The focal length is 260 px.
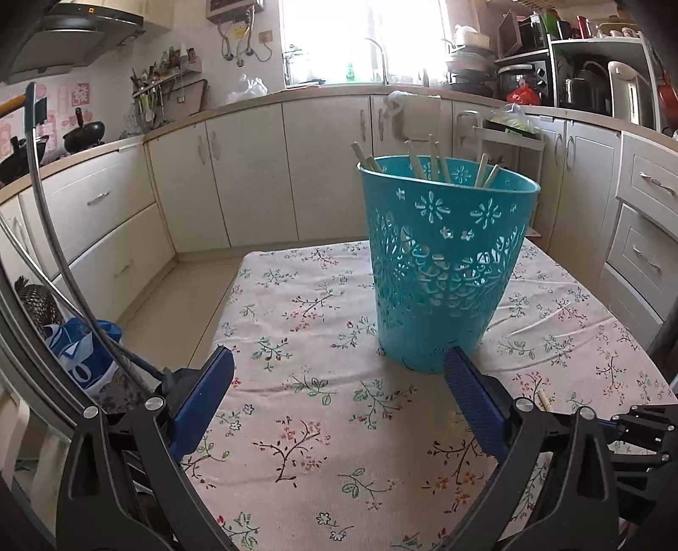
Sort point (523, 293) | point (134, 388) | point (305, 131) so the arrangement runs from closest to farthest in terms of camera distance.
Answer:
1. point (523, 293)
2. point (134, 388)
3. point (305, 131)

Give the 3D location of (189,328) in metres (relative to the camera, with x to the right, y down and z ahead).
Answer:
(-0.575, 0.207, 0.888)

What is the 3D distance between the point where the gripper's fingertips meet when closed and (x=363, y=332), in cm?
12.5

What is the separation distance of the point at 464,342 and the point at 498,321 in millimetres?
101

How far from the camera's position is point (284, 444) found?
15.5 cm

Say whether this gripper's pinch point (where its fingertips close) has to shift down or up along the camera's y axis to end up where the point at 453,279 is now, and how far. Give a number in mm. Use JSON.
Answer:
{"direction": "up", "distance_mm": 33}

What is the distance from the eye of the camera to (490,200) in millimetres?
111

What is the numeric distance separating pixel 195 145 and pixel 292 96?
503 millimetres

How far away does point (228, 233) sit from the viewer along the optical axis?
124.0cm

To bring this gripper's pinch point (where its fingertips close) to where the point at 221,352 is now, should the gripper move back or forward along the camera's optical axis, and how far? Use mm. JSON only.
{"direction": "back", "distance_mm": 27}

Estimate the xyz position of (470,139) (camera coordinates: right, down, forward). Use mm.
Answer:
(527, -539, 836)

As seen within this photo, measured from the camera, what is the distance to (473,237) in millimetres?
125

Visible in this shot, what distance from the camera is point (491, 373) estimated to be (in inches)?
7.52

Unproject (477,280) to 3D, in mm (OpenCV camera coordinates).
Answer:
(85, 3, 142)

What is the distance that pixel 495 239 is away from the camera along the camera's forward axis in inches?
4.91

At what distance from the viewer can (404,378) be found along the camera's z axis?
20.2cm

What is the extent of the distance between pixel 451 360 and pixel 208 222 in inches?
52.73

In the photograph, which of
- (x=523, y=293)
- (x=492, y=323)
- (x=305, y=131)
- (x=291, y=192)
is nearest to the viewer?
(x=492, y=323)

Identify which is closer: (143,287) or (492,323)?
(492,323)

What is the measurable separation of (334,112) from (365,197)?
99.1 cm

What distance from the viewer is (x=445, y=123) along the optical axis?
3.048 ft

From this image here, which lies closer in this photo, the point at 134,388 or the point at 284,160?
the point at 134,388

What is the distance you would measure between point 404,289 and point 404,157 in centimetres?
12.3

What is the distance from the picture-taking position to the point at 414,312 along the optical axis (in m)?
0.172

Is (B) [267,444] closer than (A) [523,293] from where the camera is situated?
Yes

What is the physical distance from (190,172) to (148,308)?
68.3 cm

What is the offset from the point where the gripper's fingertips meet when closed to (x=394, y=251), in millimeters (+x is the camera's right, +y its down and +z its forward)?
(35, -49, 28)
